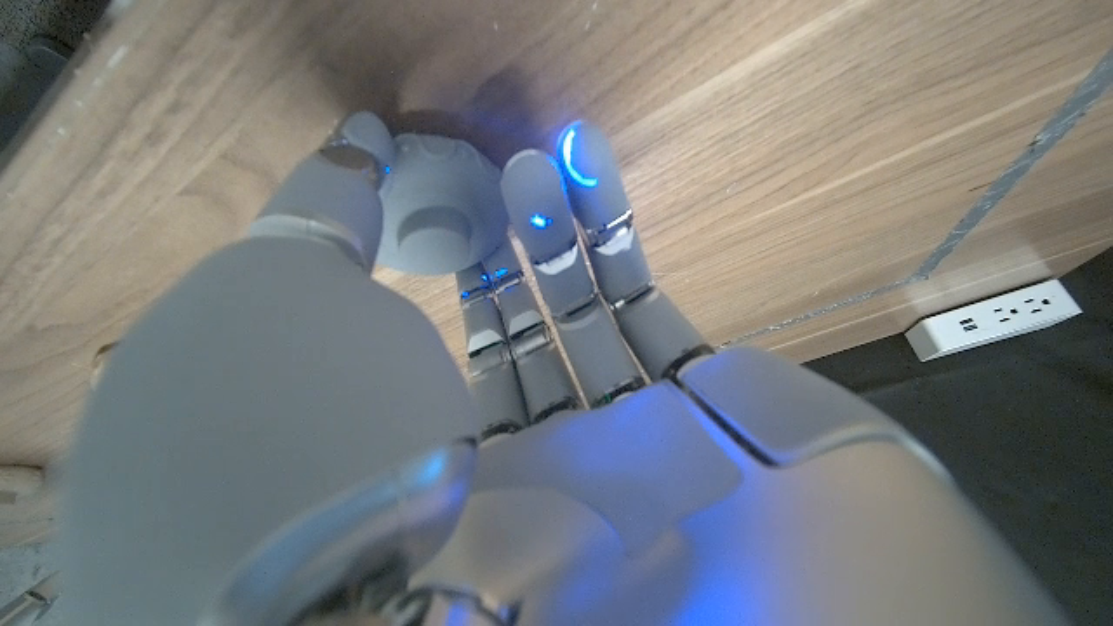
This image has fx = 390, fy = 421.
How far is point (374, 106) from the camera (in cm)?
12.4
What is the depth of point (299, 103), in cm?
11.8
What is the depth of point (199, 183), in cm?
13.4
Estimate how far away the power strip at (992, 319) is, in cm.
46.6
